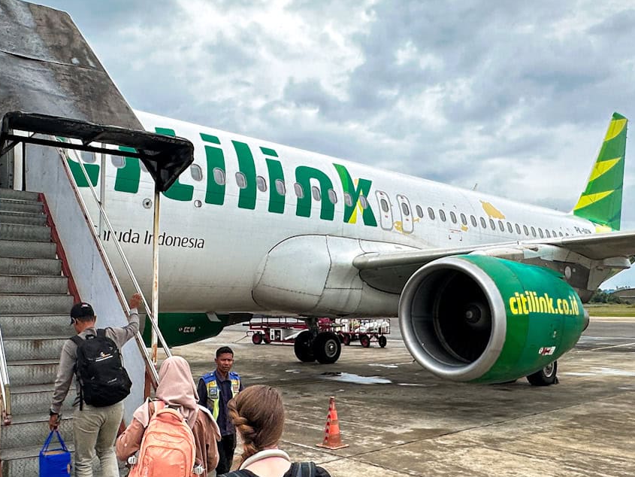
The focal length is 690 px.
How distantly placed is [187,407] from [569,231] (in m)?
18.4

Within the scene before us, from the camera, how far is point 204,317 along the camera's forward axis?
37.1ft

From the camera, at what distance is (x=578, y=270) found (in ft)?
37.4

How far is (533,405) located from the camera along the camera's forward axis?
10181 mm

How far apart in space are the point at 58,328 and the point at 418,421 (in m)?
4.72

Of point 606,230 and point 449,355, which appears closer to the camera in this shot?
point 449,355

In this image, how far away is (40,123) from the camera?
182 inches

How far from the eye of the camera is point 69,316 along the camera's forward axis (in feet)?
19.0

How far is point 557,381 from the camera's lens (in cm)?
1316

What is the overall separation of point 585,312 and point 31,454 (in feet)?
26.3

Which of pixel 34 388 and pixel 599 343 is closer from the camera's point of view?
pixel 34 388

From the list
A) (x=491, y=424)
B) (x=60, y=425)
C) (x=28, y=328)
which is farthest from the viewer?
(x=491, y=424)

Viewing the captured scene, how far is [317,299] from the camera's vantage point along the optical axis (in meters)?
10.7

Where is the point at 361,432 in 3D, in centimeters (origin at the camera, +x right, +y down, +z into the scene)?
(47, 215, 783)

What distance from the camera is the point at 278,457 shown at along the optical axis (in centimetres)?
208

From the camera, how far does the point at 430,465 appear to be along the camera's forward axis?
6.43 m

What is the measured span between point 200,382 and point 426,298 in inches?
166

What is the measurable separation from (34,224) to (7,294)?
1.27m

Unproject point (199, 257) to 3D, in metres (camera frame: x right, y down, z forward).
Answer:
(-1.57, 0.25, 9.08)

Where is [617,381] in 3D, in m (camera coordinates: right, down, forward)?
(5.56, 2.66, 13.29)

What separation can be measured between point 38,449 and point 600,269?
34.5 feet

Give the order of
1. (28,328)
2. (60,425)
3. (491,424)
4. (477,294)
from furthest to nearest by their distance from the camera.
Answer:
(477,294) > (491,424) > (28,328) > (60,425)

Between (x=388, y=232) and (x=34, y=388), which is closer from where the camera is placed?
(x=34, y=388)
